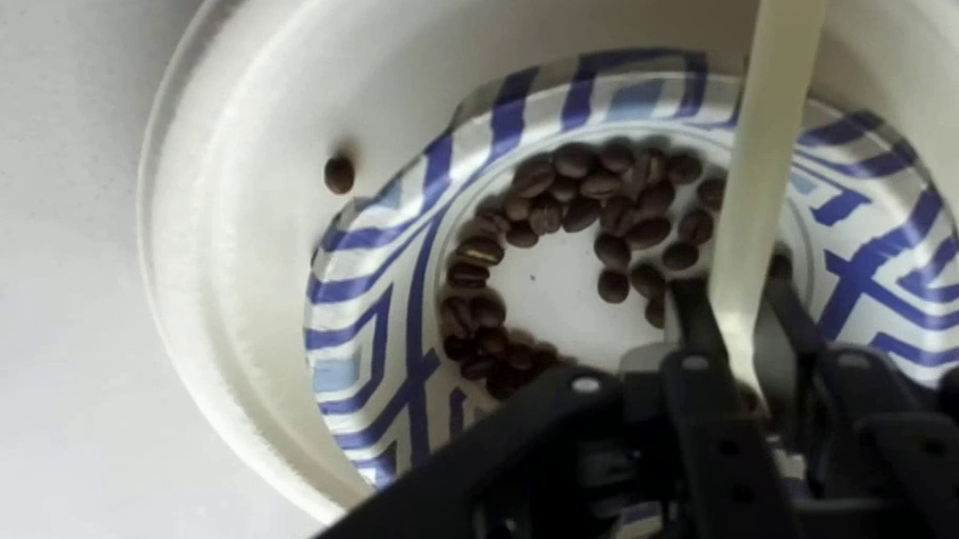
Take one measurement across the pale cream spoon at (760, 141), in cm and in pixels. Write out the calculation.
Physical size: about 1.0 cm
Edge pixels: (734, 137), (792, 147)
Size in pixels = sqrt((792 - 734)^2 + (147 - 137)^2) = 59 px
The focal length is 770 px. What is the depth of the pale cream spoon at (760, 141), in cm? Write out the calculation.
Distance = focal length * physical size / size in pixels = 770 * 1.0 / 59 = 13.1 cm
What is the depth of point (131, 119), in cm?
17.2
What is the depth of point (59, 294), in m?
0.197
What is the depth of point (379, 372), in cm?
17.2
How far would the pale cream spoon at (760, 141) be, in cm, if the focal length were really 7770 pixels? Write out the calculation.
Distance = focal length * physical size / size in pixels = 7770 * 1.0 / 59 = 131.7 cm
